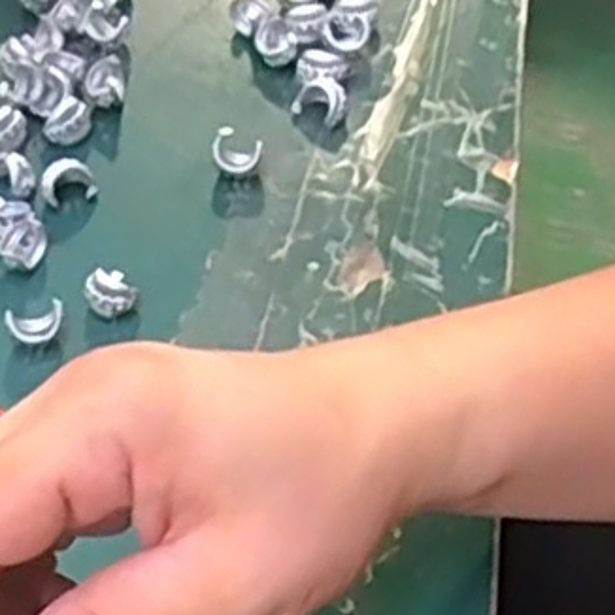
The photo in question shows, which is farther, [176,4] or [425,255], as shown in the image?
[176,4]

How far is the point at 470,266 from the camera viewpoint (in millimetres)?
374

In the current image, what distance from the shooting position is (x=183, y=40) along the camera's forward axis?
43.3 cm

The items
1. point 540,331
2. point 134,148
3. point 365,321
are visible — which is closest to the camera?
point 540,331

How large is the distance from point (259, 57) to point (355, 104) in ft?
0.134

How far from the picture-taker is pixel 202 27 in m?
0.435

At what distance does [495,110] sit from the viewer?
41.3 centimetres

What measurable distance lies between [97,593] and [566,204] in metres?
1.169

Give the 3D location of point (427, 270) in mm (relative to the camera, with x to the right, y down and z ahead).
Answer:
(39, -12, 373)

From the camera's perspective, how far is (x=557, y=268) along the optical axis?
127.3 centimetres

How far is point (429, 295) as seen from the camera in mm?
367

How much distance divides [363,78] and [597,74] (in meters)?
1.079

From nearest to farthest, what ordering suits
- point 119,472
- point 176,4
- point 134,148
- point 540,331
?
point 119,472, point 540,331, point 134,148, point 176,4

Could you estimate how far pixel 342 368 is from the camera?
24.0 cm

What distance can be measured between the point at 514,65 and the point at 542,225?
2.959 feet

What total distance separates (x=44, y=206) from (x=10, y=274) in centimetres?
2.9

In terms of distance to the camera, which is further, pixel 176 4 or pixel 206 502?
pixel 176 4

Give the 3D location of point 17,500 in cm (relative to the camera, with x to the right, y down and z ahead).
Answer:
(-5.4, 3.6, 20.5)

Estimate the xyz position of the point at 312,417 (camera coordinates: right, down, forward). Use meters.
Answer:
(0.001, 0.022, 0.226)

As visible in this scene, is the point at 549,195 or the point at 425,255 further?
the point at 549,195

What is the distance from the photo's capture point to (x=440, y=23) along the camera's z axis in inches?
17.23

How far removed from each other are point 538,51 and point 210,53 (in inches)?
42.93

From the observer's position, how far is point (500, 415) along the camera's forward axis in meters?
0.249
